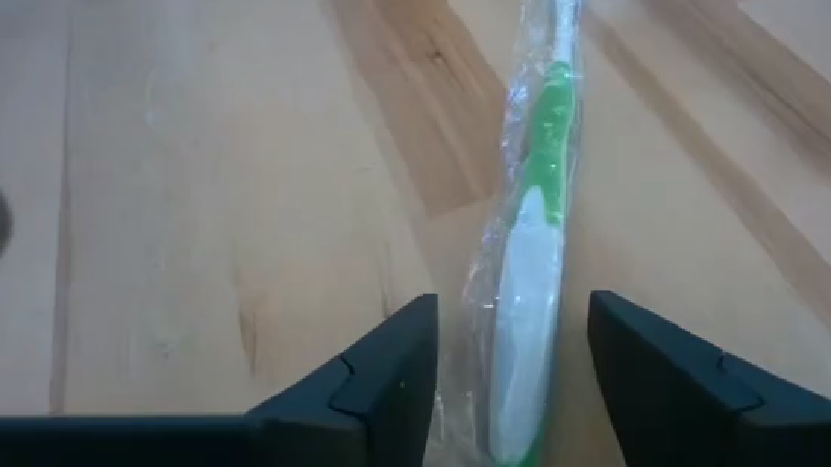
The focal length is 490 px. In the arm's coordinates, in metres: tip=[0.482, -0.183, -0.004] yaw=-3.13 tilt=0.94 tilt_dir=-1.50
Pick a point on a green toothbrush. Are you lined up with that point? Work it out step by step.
Green toothbrush: pixel (528, 246)
Spot straight below the gripper: (520, 305)
Gap right in the image ≈ 0.003 m
Gap up in the image ≈ 0.013 m
Image right, in the arm's axes = (cos(yaw), sin(yaw)) = (cos(-3.13), sin(-3.13)) = (-1.000, -0.012)
Image up, in the arm's axes = (-sin(yaw), cos(yaw)) = (0.012, -1.000)
Move = gap right × image right + gap up × image up = 0.003 × (-1.000, -0.012) + 0.013 × (0.012, -1.000) = (-0.003, -0.013) m
New position = tip + move = (0.482, -0.183) + (-0.003, -0.013) = (0.479, -0.196) m
Length of the move = √((-0.003)² + (-0.013)²) = 0.013 m
Lined up (within 0.02 m)? 0.013 < 0.02, so yes
